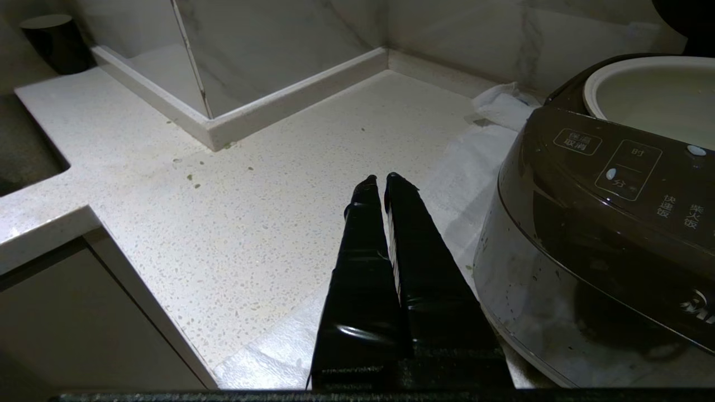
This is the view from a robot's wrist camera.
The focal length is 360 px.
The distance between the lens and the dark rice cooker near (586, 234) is 7.1 inches.
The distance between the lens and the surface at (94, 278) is 21.0 inches.
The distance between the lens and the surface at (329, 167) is 20.5 inches.
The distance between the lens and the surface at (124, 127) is 23.8 inches.
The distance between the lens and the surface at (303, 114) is 24.8 inches.
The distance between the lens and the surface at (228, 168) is 20.6 inches.
